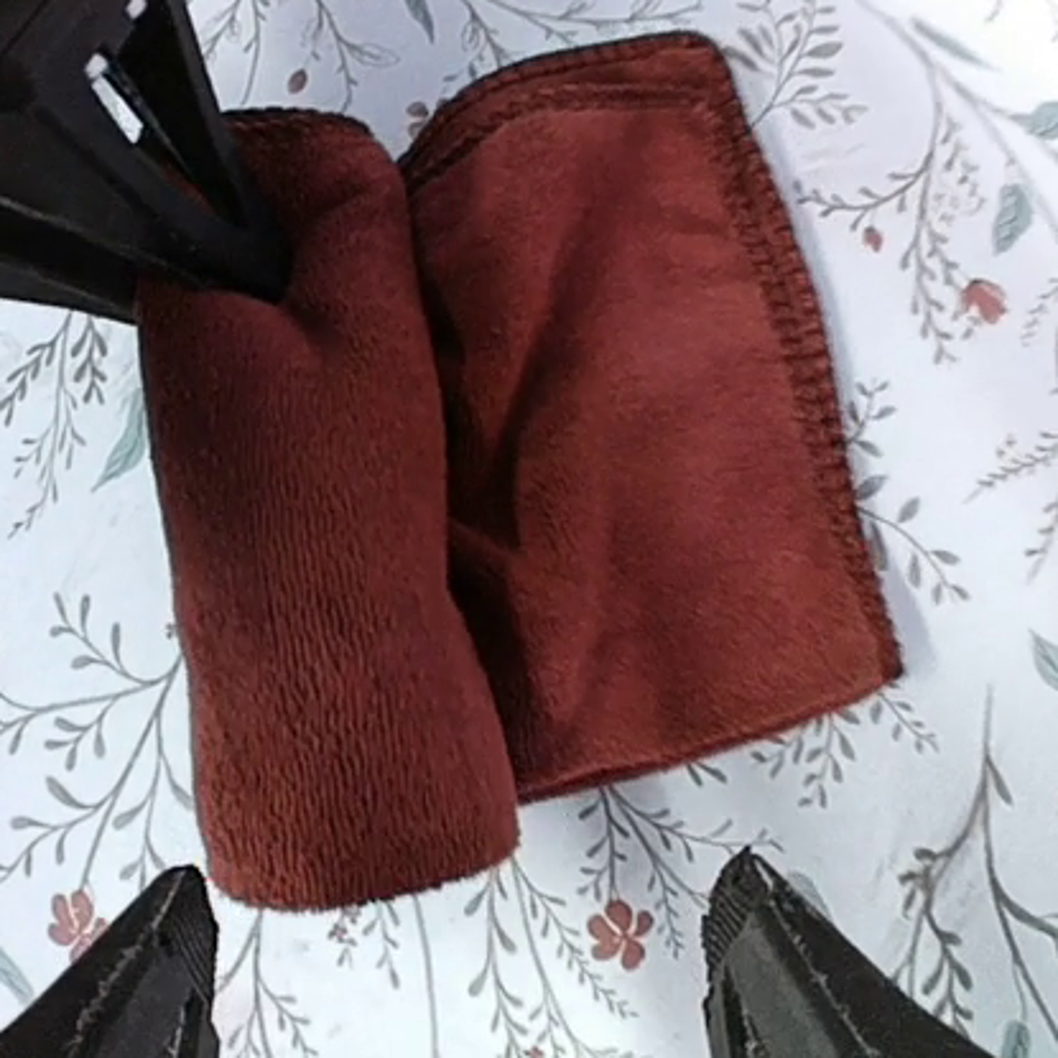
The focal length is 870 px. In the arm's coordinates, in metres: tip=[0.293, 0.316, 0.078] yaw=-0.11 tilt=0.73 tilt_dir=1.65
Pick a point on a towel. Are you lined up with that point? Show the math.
Towel: pixel (511, 518)
Where the gripper would land if lowered straight down: (498, 856)
Gap right in the picture ≈ 0.000 m
Gap up in the picture ≈ 0.060 m
Picture right, in the arm's axes = (cos(yaw), sin(yaw)) = (cos(-0.11), sin(-0.11)) = (0.994, -0.110)
Picture up, in the arm's axes = (-sin(yaw), cos(yaw)) = (0.110, 0.994)
Move = gap right · picture right + gap up · picture up = 0.000 · (0.994, -0.110) + 0.060 · (0.110, 0.994) = (0.007, 0.060) m
New position = tip + move = (0.293, 0.316) + (0.007, 0.060) = (0.300, 0.376) m
Length of the move = √(0.007² + 0.060²) = 0.060 m
Lined up (within 0.02 m)? 0.060 ≥ 0.02, so no
